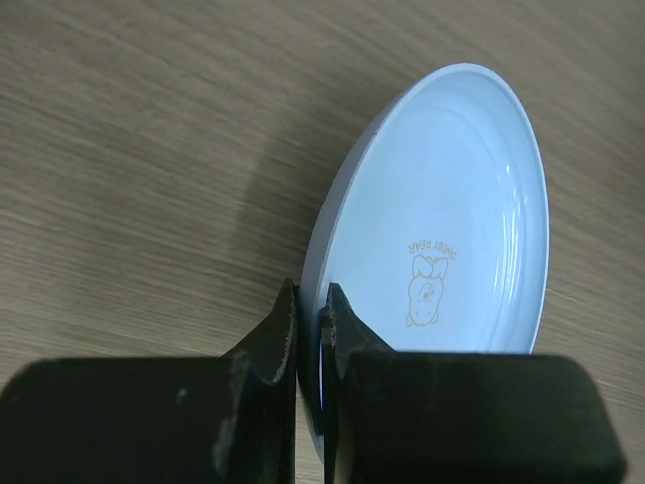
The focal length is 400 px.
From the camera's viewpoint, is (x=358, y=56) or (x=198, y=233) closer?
(x=198, y=233)

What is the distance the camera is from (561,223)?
0.928 ft

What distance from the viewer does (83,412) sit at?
31 millimetres

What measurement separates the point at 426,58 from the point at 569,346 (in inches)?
8.88

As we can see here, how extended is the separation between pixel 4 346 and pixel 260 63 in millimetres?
172

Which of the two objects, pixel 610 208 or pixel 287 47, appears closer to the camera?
pixel 287 47

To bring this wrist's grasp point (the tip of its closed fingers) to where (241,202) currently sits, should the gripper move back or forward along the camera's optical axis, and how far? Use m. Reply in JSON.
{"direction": "forward", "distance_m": 0.048}

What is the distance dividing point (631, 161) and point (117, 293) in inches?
14.77

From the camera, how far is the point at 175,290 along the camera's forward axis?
0.609 feet

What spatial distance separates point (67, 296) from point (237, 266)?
0.243ft

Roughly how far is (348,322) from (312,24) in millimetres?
176

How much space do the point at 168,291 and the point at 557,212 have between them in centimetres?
26.3

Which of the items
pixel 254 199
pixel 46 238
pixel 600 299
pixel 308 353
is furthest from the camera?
pixel 600 299

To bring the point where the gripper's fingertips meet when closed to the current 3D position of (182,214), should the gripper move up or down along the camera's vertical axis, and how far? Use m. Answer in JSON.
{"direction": "up", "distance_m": 0.032}

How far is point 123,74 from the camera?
17.7 centimetres

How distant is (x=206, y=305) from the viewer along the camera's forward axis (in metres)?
0.191

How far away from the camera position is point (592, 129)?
29.5 centimetres

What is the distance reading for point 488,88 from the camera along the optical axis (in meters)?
0.188

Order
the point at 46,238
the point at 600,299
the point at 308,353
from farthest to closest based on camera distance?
the point at 600,299 > the point at 46,238 > the point at 308,353

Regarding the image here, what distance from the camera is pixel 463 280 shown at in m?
0.225

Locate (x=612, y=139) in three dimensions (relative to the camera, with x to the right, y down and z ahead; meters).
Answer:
(0.225, -0.081, 0.304)

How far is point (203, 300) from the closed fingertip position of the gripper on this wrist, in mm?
69

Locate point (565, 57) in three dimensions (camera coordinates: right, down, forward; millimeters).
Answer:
(177, -136, 285)

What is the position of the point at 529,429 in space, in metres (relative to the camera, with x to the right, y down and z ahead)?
(0.016, 0.015, 0.031)

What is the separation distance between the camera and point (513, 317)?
0.794 ft

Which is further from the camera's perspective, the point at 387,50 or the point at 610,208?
the point at 610,208

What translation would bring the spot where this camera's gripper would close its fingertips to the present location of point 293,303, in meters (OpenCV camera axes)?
(-0.006, 0.000, -0.028)
